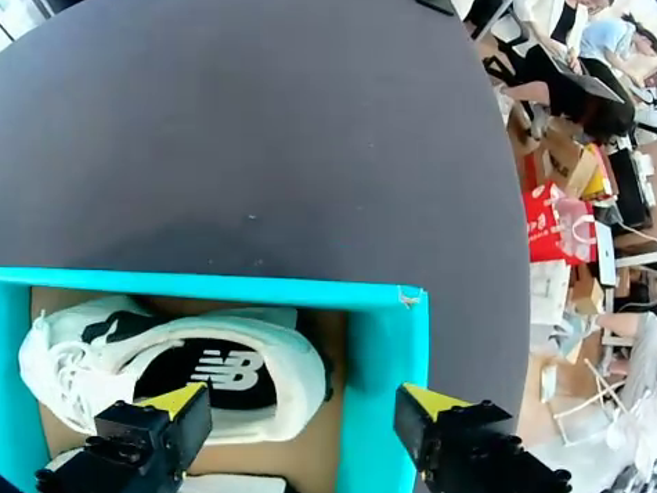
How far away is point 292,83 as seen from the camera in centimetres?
29.6

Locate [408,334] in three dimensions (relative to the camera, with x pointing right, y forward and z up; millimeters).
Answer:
(37, 124, -39)

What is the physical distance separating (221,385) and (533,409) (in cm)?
163.1

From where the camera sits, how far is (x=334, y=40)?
0.32 meters

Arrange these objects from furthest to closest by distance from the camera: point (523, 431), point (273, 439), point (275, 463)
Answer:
point (523, 431) → point (275, 463) → point (273, 439)

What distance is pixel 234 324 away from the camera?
15.7cm

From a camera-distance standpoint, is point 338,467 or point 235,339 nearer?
point 235,339

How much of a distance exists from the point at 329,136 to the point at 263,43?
170 mm

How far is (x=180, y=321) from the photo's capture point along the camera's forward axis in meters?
0.15

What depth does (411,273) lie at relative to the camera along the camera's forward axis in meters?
0.27

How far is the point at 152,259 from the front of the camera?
0.779 feet

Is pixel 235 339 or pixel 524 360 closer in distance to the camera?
pixel 235 339

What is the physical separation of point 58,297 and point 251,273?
8.56 inches

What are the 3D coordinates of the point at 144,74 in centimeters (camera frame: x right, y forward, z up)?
(-22.8, 27.5, 23.2)

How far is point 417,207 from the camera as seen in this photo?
28.7 centimetres

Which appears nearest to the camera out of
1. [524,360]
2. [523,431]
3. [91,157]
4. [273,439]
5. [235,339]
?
[273,439]

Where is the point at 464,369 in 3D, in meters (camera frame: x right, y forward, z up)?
(0.145, 0.265, -0.124)

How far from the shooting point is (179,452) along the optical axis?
0.06m

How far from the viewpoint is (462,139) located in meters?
0.32

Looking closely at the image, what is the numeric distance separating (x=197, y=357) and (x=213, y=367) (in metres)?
0.01

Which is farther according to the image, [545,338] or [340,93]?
[545,338]

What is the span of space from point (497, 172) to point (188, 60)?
0.41 meters

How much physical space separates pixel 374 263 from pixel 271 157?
141 millimetres
